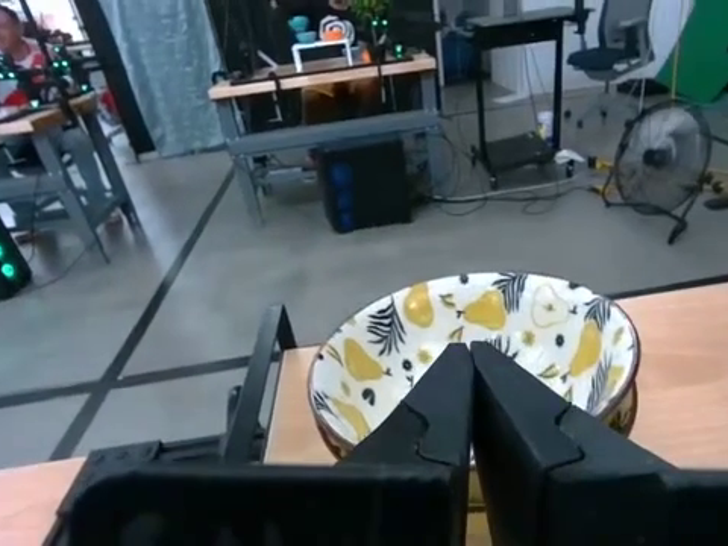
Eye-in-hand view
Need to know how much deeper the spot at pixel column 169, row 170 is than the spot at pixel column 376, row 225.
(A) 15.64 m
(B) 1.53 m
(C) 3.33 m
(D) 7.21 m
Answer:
B
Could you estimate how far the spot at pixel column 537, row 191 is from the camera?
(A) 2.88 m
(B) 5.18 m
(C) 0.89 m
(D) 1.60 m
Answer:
A
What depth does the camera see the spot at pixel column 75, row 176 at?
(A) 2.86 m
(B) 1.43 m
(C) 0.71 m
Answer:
A
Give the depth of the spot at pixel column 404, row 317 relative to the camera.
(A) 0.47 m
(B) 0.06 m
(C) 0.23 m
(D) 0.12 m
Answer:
C
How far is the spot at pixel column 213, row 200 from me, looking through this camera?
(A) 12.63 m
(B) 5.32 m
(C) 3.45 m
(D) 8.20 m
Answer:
C
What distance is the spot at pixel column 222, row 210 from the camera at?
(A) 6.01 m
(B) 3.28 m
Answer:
B
